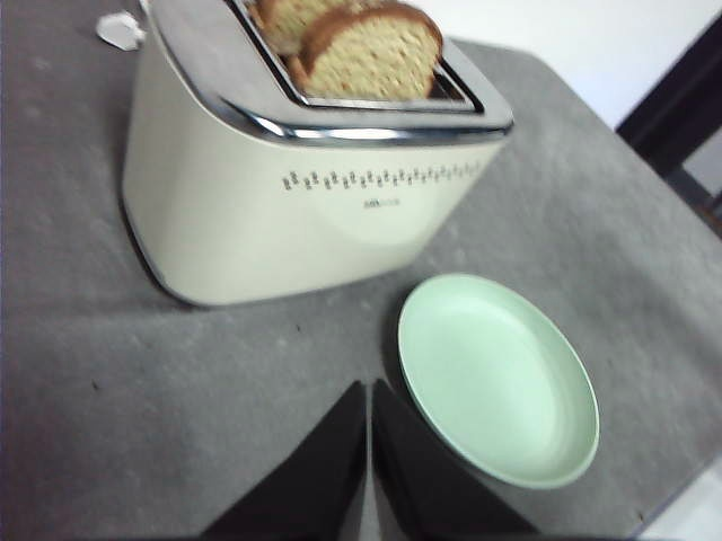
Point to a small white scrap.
[119, 27]
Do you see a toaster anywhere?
Yes
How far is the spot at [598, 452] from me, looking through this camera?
Estimated at 47.2 cm.
